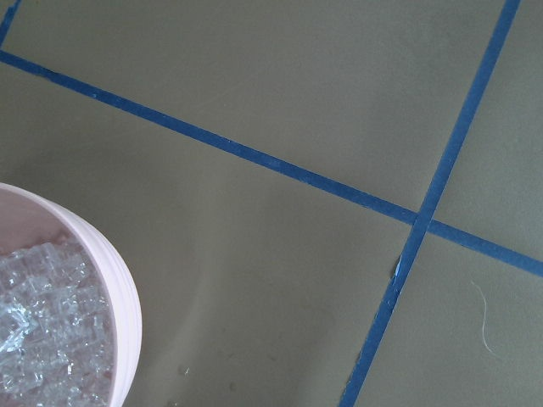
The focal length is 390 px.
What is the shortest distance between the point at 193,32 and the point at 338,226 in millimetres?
201

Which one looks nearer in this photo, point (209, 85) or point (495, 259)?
point (495, 259)

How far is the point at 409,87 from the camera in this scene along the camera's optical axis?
30.1 centimetres

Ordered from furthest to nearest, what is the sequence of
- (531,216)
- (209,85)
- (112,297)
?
(209,85)
(531,216)
(112,297)

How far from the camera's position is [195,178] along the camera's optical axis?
1.046ft

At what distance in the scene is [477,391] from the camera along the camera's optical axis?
0.914 feet

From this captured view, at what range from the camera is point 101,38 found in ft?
1.12

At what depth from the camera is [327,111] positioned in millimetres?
308

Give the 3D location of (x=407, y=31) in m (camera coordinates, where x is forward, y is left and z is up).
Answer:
(0.304, -0.105, 0.132)

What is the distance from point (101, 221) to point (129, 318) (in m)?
0.12

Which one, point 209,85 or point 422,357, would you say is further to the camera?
point 209,85

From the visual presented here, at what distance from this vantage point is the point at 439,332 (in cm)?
28.5

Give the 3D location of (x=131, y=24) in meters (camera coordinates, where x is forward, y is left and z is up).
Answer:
(0.338, 0.122, 0.154)

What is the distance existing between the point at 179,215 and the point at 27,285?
116 mm

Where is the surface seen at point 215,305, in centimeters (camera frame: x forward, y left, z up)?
(30.8, 4.5, -8.1)

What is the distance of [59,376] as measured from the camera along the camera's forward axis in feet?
0.89

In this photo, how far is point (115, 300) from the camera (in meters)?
0.23

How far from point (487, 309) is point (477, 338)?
0.02 metres

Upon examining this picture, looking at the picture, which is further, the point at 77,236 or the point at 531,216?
the point at 531,216

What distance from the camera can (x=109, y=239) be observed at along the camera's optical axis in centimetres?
32.5

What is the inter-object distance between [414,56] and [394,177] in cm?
9.6

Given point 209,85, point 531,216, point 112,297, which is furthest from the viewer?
point 209,85

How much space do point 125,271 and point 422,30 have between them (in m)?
0.28
